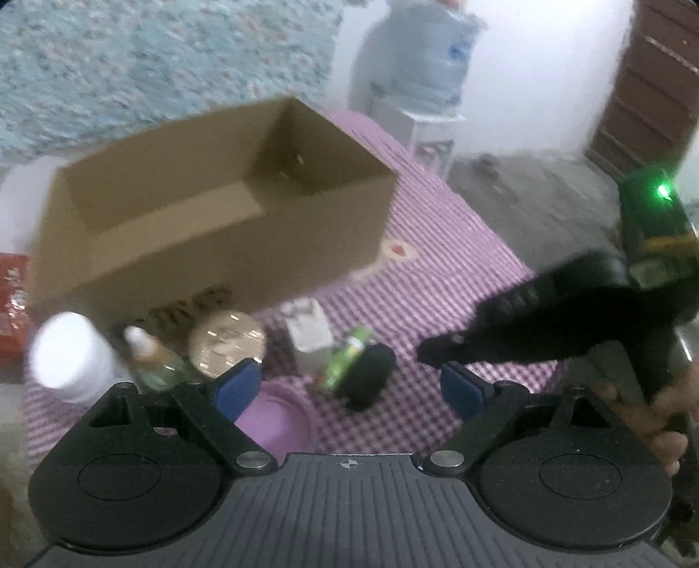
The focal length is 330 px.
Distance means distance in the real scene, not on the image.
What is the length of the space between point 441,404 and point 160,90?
98.4cm

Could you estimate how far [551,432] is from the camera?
63mm

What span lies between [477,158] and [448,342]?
1588 mm

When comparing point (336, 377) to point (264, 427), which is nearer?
point (264, 427)

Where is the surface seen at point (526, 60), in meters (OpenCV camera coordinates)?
(0.874, -1.142, 1.178)

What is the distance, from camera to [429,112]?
95.9 cm

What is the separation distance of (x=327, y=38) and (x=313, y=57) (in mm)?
81

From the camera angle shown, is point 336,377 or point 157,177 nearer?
point 336,377

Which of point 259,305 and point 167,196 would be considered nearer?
point 259,305

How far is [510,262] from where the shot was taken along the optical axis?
0.359 metres

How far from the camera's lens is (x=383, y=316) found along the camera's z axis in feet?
0.946

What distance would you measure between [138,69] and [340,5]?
2.020ft

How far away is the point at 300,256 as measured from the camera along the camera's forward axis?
244 mm

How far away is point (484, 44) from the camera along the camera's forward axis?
3.386 ft

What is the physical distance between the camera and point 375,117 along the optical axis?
1083 millimetres

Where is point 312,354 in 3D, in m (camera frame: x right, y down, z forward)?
(-0.026, 0.044, 0.217)

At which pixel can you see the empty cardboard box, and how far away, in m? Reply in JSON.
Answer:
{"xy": [217, 210], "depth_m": 0.350}

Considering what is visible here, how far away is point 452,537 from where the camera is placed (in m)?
0.040
